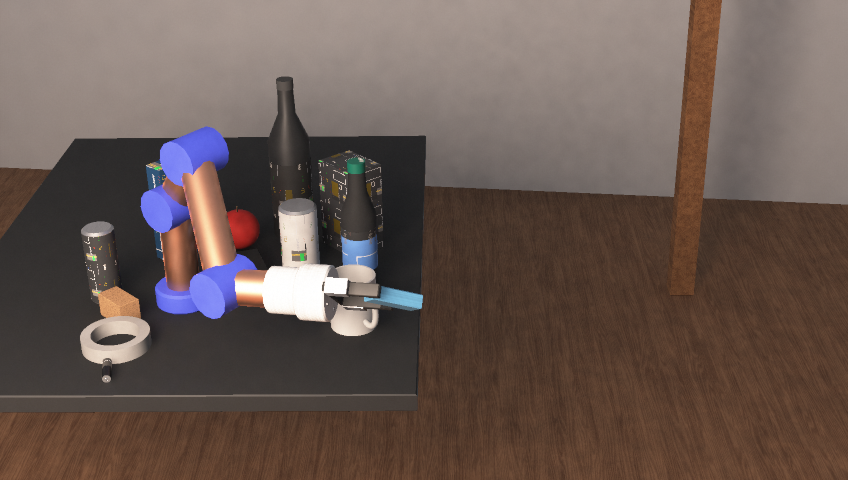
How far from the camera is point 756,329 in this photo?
349.8 centimetres

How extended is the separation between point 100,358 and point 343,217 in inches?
17.68

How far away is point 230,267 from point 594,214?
2.589 metres

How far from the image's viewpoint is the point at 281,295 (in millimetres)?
1748

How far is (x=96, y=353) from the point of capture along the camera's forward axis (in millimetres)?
1859

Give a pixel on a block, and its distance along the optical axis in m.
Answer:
(398, 299), 1.734 m

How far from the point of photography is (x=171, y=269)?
6.502ft

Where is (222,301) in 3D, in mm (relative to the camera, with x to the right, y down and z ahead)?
(-293, 89, 1757)

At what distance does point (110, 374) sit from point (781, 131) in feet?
9.734

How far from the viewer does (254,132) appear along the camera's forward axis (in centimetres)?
445.8

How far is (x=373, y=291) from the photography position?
1702 millimetres

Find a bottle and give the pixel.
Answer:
(359,220)

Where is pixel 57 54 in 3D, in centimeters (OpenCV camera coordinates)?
(-134.4, -68.0, 443.1)

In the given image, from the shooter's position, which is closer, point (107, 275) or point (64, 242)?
point (107, 275)

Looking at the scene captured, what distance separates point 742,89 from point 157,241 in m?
2.562

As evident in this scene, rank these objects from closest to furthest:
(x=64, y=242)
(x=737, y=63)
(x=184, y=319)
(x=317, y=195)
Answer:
(x=184, y=319) < (x=64, y=242) < (x=317, y=195) < (x=737, y=63)

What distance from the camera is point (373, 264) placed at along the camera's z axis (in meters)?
2.042

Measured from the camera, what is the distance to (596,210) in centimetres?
424.4

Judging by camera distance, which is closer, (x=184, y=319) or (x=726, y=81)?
(x=184, y=319)
